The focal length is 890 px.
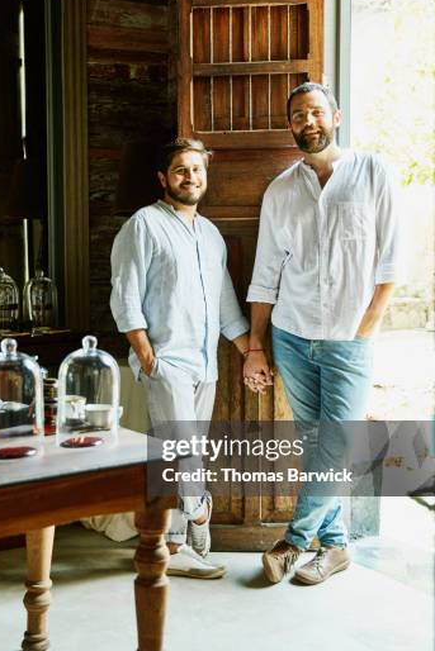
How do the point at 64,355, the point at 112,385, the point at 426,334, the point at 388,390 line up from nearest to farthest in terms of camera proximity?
the point at 112,385 → the point at 64,355 → the point at 388,390 → the point at 426,334

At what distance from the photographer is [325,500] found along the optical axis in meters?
3.64

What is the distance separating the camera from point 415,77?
20.3 feet

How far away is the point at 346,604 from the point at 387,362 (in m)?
3.08

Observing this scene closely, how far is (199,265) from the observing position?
3.73 meters

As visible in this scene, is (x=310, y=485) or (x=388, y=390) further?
(x=388, y=390)

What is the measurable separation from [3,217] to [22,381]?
2417 millimetres

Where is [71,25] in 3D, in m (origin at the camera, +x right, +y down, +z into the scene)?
(-0.73, -1.51, 4.47)

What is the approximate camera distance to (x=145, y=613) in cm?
232

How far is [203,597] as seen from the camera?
3.44 metres

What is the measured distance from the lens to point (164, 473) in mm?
2235

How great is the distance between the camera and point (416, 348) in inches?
253

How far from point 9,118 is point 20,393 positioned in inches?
102

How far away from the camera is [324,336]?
3.59 metres

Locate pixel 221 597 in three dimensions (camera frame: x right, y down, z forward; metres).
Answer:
(0.01, 1.05, 3.45)

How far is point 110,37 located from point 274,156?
50.3 inches

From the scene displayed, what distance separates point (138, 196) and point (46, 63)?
0.93 m

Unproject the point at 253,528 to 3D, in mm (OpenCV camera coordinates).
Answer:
(160, 917, 4010)

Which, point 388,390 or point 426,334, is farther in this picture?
point 426,334

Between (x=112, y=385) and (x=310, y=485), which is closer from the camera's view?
(x=112, y=385)

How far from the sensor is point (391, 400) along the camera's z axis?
557 cm

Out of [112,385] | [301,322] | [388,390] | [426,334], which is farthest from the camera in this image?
[426,334]

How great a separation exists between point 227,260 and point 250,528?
3.98 ft
